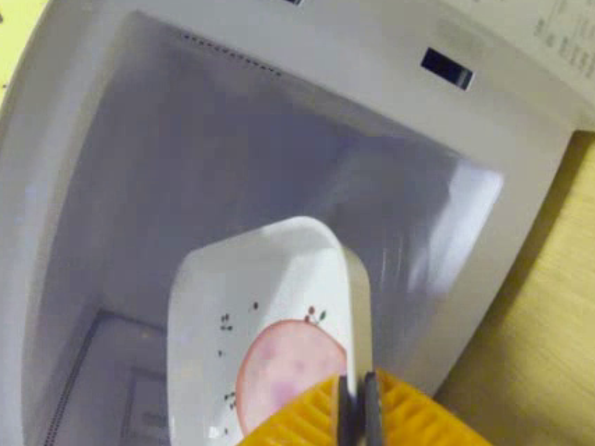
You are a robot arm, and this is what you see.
Of the two, the point at (223, 389) and the pink round slice located at (284, 368), the farther is the point at (223, 389).
From where the picture was taken, the white plate located at (247, 325) is about 20.1 centimeters away.
Of the point at (392, 101) and the point at (294, 442), the one with the larger depth is the point at (392, 101).
The camera is separated from the point at (569, 424) by 15.1 centimeters.
